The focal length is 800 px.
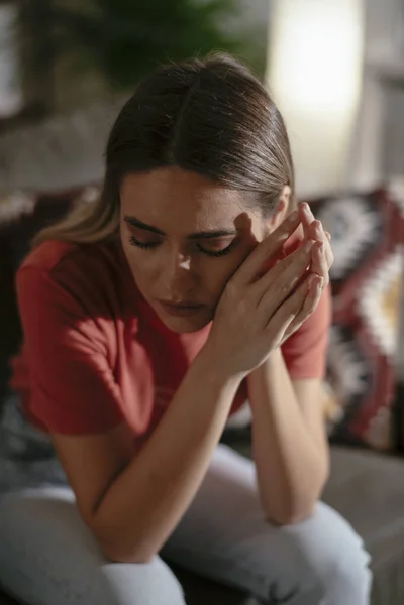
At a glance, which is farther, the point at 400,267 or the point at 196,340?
the point at 400,267

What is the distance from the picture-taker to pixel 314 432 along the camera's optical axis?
1.02m

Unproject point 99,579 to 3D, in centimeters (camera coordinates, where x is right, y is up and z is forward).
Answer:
(-11, -30, 87)

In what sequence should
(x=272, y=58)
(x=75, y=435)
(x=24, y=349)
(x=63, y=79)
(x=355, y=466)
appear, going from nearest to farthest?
1. (x=75, y=435)
2. (x=24, y=349)
3. (x=355, y=466)
4. (x=272, y=58)
5. (x=63, y=79)

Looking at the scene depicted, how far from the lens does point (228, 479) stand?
109 centimetres

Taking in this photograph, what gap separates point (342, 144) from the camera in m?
2.01

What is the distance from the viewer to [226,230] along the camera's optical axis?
30.8 inches

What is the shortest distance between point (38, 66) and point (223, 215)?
6.16 feet

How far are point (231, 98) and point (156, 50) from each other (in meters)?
1.62

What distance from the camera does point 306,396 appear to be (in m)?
1.01

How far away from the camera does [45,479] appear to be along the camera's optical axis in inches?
44.1

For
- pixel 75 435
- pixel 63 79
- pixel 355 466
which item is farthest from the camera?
pixel 63 79

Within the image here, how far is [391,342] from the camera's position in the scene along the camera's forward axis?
1.45 meters

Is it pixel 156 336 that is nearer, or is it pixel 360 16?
pixel 156 336

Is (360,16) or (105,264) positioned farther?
(360,16)

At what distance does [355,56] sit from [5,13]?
3.47 ft

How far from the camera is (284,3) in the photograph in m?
2.03

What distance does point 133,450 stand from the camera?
2.99ft

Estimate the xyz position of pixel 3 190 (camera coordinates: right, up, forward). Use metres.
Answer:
(-0.35, 0.20, 1.40)

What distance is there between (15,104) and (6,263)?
1318 mm

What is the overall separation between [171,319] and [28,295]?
0.17m

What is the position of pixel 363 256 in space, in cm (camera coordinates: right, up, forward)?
(28, 8, 141)

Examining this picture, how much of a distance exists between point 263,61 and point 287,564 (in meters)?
1.54
